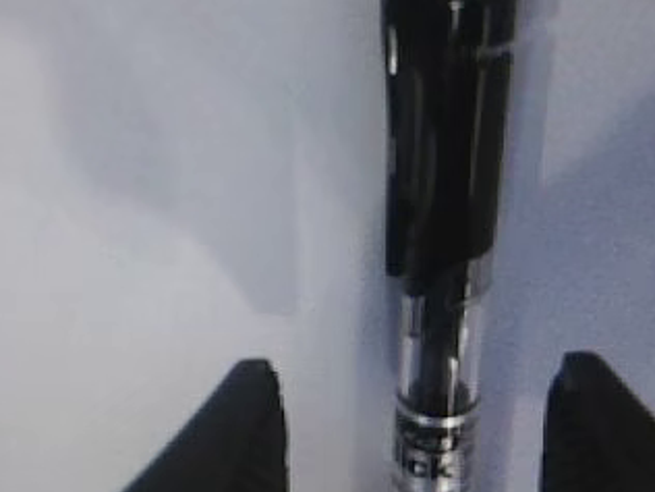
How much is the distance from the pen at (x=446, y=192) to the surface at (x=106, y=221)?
Approximately 4.8 centimeters
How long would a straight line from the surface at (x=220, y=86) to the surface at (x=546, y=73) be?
Approximately 4.1 centimeters
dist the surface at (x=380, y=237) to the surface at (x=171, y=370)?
Approximately 3.8 centimeters
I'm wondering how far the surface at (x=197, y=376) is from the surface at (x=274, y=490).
Approximately 4.5 centimeters
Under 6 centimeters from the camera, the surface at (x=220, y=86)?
No
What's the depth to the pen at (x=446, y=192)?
Approximately 12.3 centimeters
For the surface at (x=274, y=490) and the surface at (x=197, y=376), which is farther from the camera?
The surface at (x=197, y=376)
